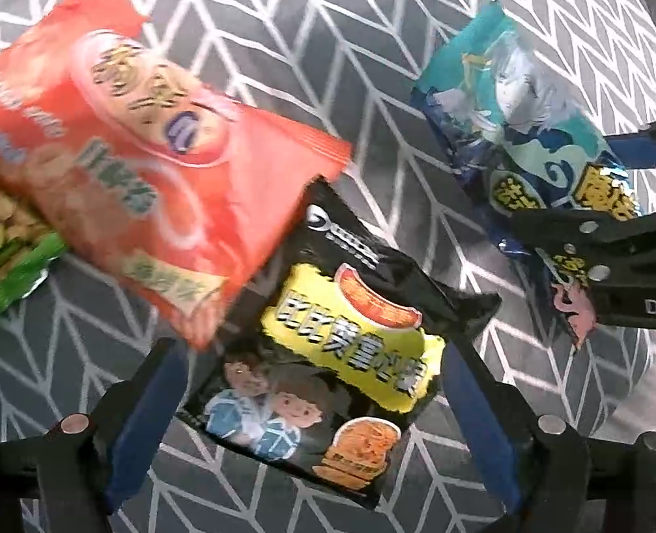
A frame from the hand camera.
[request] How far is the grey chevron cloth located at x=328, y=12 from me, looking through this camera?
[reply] About 0.163 m
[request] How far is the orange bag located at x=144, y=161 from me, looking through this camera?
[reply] About 0.128 m
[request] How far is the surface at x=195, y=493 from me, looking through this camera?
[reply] About 0.145 m
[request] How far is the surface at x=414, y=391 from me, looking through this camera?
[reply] About 0.152 m
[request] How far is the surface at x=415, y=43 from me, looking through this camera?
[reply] About 0.171 m
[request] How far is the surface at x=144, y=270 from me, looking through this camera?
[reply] About 0.132 m
